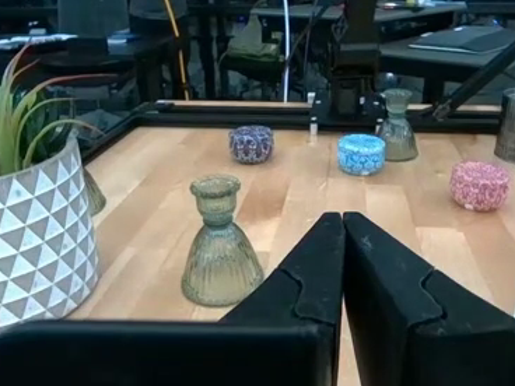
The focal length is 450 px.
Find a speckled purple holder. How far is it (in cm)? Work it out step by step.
Location: (251, 136)
Endpoints: (230, 144), (272, 144)
Size in the image = 272 - 230 = 42 px
Physical size: about 5.8 cm
Distance from the camera = focal length * physical size / size in the image = 450 * 5.8 / 42 = 62.1 cm
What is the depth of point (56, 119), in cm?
33.7
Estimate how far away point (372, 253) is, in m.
0.082
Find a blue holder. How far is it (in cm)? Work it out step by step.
Location: (363, 147)
Endpoints: (337, 155), (384, 155)
Size in the image = 384 - 337 = 47 px
Physical size: about 6.0 cm
Distance from the camera = focal length * physical size / size in the image = 450 * 6.0 / 47 = 57.4 cm
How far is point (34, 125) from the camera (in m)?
0.320
